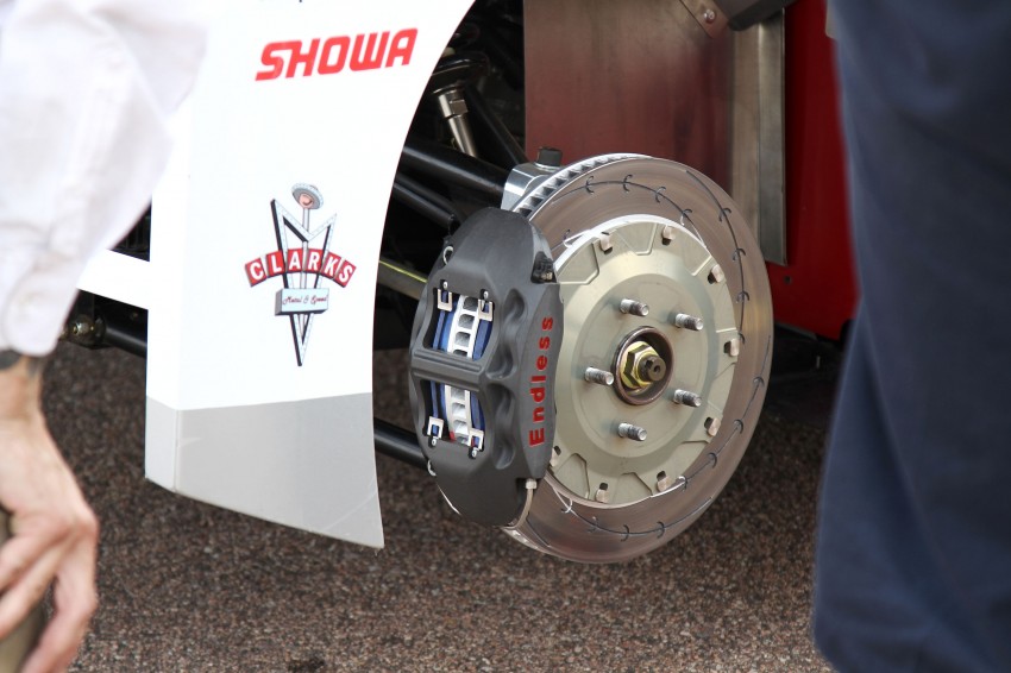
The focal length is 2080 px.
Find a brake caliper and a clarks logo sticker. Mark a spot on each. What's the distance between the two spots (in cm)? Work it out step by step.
Brake caliper: at (487, 365), depth ≈ 172.0 cm
Clarks logo sticker: at (301, 264), depth ≈ 170.6 cm
Gap across the image ≈ 17.3 cm
Depth gap = 172.0 - 170.6 = 1.4 cm
Straight-line distance = √(gap across the image² + depth gap²) = √(17.3² + 1.4²) = 17.4 cm
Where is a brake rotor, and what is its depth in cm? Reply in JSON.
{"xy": [646, 352], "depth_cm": 186.5}
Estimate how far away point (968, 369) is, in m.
1.162
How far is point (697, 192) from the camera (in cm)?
194.6
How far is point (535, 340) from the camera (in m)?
1.725
